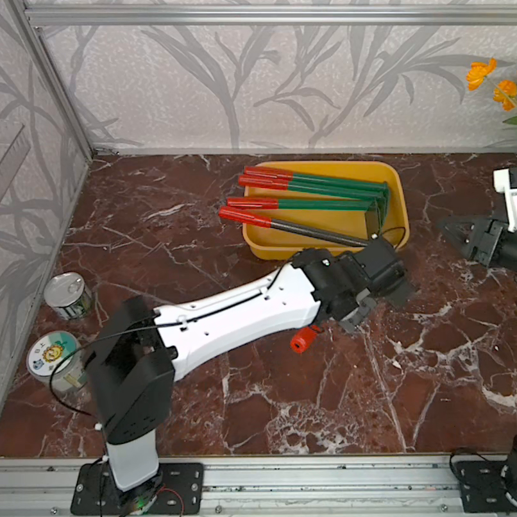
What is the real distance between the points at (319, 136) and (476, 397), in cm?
70.0
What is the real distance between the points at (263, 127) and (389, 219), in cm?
40.4
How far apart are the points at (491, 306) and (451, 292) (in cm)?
8.0
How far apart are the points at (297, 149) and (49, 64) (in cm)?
61.4
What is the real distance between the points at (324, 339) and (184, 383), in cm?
27.3
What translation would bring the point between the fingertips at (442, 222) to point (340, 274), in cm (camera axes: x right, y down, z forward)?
-17.6, 5.2, -16.6
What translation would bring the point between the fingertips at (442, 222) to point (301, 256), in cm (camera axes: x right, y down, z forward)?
-22.3, 3.1, -16.1
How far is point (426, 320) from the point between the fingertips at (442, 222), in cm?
29.6
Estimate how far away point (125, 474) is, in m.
0.602
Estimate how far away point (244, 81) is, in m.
1.120
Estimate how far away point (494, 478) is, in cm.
75.3
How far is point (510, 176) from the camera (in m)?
0.666
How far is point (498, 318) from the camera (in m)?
0.945
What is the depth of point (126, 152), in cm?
125.6
